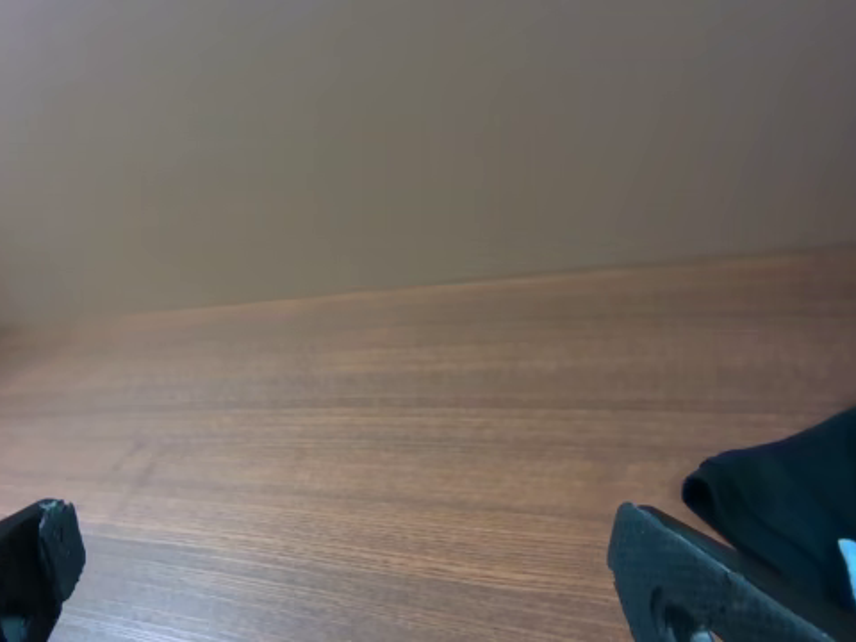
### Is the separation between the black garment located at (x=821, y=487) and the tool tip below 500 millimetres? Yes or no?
yes

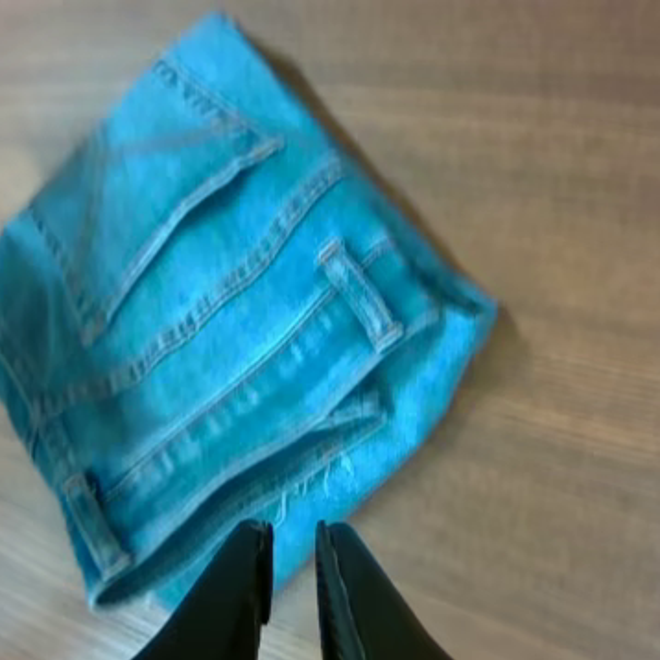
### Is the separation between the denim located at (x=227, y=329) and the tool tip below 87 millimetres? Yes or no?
no

